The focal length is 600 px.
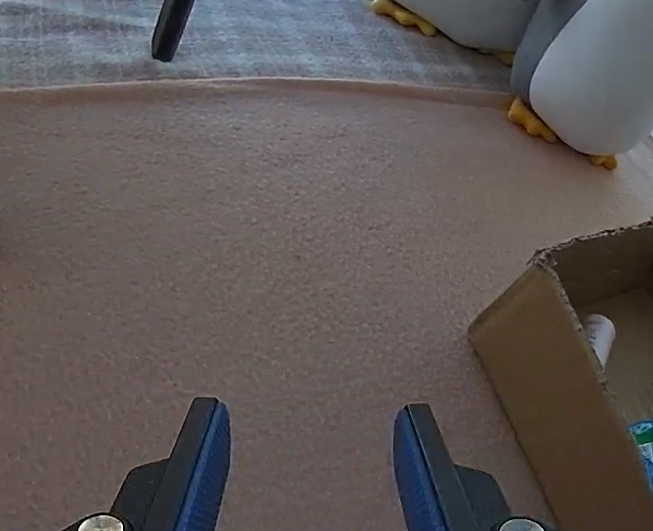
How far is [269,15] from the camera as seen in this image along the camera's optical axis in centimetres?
39.3

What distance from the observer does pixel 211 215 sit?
272 millimetres

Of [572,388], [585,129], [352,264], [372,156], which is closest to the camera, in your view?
[572,388]

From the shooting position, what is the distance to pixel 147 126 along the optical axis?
290mm

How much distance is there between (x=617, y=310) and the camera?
32.9 centimetres

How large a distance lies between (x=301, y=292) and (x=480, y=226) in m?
0.125

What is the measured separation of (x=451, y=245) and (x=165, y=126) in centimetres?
16.3

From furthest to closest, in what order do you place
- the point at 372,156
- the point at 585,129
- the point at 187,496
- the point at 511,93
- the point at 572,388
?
the point at 511,93 > the point at 585,129 > the point at 372,156 > the point at 572,388 > the point at 187,496

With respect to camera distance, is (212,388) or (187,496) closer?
(187,496)

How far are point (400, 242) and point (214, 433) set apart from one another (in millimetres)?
214

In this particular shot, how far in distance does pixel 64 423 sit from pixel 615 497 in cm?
21.1

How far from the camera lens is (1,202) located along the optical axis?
23.6 cm

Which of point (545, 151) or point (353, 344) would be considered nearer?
point (353, 344)

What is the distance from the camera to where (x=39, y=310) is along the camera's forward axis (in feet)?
0.709

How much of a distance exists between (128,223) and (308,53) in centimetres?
19.2

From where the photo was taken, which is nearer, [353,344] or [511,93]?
[353,344]

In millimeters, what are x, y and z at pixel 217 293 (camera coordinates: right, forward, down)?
(-46, 250, 12)

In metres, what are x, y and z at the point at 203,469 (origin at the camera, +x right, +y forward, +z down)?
(-0.020, 0.093, 0.034)

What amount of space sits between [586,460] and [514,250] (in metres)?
0.144

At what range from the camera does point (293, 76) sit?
1.175 ft

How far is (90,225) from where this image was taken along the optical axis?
246 millimetres

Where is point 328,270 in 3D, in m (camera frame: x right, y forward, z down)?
(0.001, 0.278, 0.003)

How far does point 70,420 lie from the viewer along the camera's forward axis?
0.198m
